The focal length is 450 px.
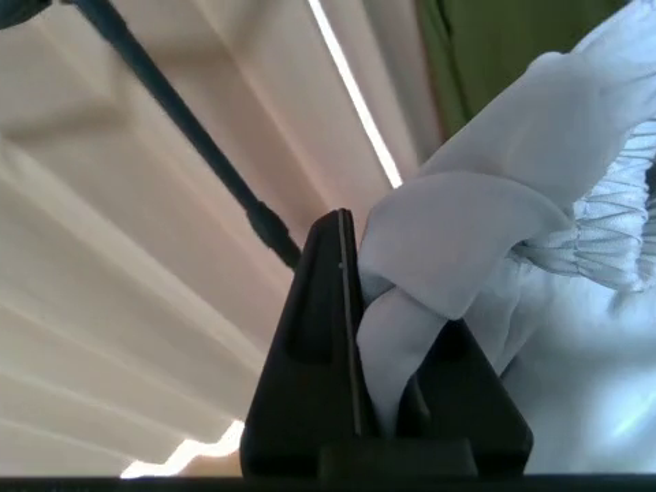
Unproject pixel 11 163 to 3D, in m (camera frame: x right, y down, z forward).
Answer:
(-0.367, -0.096, 0.513)

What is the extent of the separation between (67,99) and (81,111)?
18 mm

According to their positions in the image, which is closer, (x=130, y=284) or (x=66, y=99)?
(x=66, y=99)

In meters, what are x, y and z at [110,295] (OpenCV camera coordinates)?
(-0.342, 0.078, 0.699)

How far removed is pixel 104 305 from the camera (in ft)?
2.348

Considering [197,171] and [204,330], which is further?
[204,330]

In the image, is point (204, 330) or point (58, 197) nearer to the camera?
point (58, 197)

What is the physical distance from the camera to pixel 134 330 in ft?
2.552

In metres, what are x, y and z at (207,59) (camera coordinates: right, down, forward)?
(-0.136, -0.211, 0.502)

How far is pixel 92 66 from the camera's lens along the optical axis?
47.1 centimetres

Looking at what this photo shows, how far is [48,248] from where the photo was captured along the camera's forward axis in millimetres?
604

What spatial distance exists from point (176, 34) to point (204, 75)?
0.171 ft

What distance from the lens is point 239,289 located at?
78.8 centimetres

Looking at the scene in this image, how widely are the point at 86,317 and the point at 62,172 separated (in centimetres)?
29.2

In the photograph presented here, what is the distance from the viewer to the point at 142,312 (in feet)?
2.446

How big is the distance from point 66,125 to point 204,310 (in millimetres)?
388

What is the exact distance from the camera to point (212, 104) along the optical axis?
549 millimetres

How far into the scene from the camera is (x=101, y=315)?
2.406 ft

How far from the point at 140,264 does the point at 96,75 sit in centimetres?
28.9

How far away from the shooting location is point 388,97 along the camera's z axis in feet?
1.861

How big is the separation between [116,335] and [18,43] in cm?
49.8
